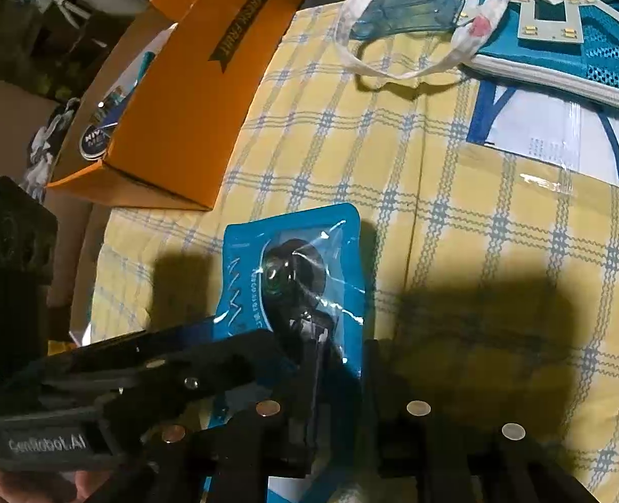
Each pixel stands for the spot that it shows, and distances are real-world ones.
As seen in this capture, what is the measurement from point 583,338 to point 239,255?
0.562ft

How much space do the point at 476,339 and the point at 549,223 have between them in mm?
62

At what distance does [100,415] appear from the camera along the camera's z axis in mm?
58

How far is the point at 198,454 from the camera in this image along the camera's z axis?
64 millimetres

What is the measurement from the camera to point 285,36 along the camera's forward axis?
0.780 ft

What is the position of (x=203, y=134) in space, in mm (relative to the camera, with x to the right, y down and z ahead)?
(-75, -82, 199)

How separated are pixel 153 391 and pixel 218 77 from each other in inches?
8.06

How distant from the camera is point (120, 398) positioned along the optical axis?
0.07 m

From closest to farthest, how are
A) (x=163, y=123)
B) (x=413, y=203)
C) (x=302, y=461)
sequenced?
(x=302, y=461)
(x=413, y=203)
(x=163, y=123)

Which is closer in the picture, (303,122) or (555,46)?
(555,46)

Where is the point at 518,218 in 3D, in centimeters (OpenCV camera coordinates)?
(9.2, -1.6, 11.6)

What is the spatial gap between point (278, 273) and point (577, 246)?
13.9 cm

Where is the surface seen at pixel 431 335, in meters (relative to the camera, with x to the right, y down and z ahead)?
(0.052, 0.036, 0.124)

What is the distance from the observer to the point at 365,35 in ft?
0.61

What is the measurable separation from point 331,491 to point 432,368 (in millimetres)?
69

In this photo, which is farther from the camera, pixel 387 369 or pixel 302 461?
pixel 387 369

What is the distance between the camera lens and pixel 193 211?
0.23m

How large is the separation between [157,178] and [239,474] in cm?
17.4

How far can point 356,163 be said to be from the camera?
0.16 metres

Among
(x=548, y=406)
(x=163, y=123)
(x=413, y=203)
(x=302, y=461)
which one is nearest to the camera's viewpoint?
(x=302, y=461)

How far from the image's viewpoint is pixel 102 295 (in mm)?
290

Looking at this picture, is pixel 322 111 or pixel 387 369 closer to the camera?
pixel 387 369

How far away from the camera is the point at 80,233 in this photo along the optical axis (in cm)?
61.5
